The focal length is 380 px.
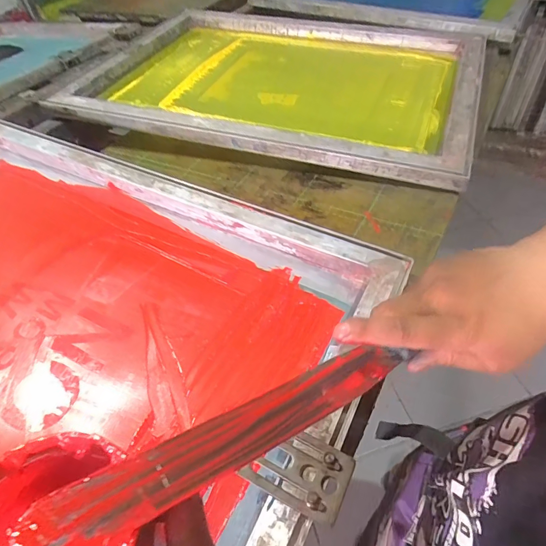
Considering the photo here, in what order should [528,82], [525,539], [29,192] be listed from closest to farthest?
[525,539]
[29,192]
[528,82]

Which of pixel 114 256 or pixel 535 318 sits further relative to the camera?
pixel 114 256

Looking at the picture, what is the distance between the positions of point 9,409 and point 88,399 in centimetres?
7.2

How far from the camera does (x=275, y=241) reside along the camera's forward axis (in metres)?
0.460

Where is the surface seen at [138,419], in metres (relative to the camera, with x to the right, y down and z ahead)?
(-0.118, 0.130, 0.335)

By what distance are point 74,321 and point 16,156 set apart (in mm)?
348

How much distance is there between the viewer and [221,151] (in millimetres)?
656

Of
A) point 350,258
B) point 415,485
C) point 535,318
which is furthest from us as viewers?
point 350,258

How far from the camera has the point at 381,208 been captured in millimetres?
530

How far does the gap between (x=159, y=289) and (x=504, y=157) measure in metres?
2.356

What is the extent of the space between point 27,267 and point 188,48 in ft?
2.316

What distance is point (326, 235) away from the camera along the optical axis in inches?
17.79

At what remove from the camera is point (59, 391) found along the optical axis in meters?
0.356

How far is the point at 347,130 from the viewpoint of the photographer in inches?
26.70

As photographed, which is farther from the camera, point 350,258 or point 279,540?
point 350,258

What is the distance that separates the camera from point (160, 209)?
518 millimetres

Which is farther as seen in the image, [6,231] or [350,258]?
[6,231]

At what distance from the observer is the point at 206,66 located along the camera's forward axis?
0.841 meters

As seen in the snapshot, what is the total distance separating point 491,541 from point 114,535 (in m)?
0.189

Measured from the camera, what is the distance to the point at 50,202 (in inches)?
20.73

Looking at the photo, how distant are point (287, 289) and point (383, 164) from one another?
24.7 cm

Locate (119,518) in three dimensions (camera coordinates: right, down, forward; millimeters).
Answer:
(-62, 99, 151)

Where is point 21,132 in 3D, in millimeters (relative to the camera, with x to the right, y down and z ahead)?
(-385, -215, 601)
